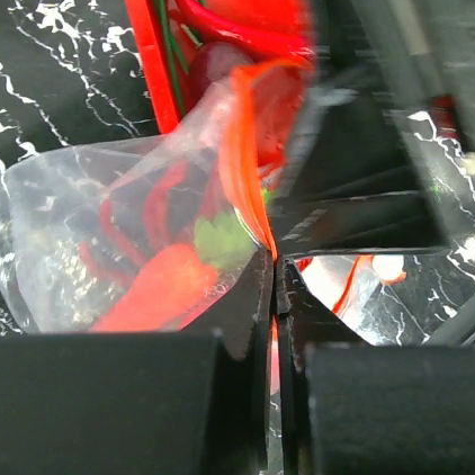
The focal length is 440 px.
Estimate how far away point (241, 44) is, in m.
0.345
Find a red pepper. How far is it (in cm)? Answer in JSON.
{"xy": [263, 44], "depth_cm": 34.9}
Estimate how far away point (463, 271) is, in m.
0.422
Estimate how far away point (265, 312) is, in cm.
9.6
